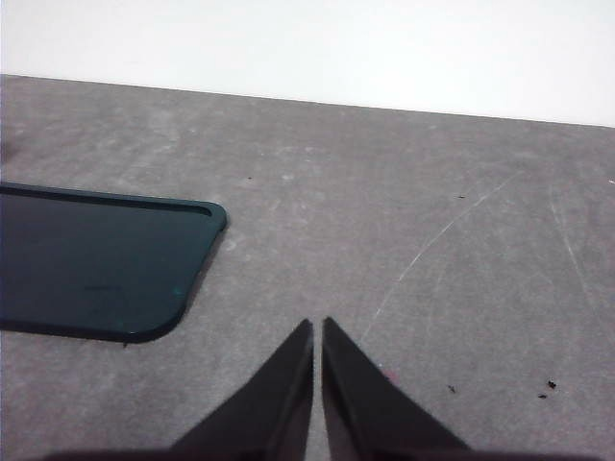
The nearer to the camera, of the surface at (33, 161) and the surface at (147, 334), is the surface at (147, 334).
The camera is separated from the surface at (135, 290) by 29.8 centimetres.
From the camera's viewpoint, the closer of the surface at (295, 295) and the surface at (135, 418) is the surface at (135, 418).
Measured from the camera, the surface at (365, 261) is 34.9 centimetres away.
